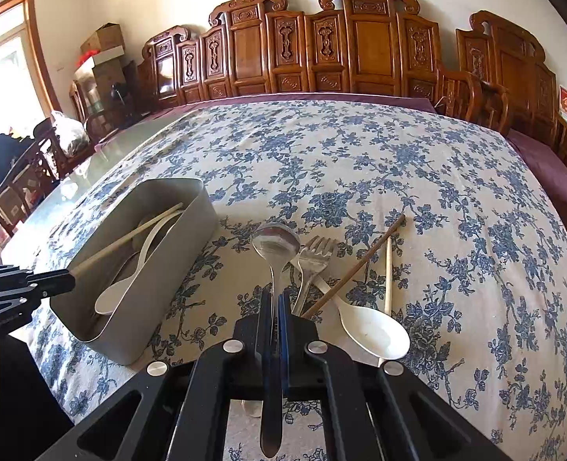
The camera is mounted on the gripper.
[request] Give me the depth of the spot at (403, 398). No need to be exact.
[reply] 5 centimetres
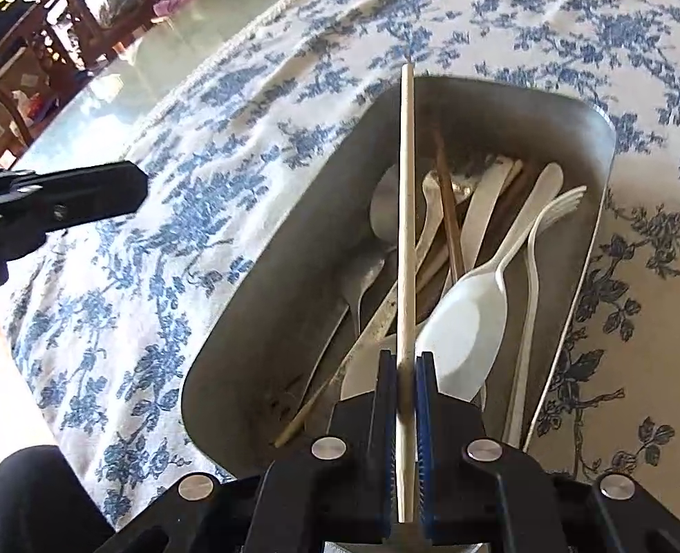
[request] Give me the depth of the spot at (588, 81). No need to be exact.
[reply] 25 centimetres
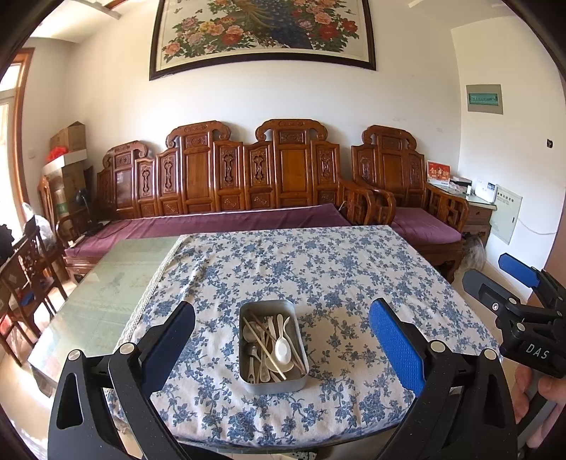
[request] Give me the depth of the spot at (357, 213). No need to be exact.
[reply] 121 centimetres
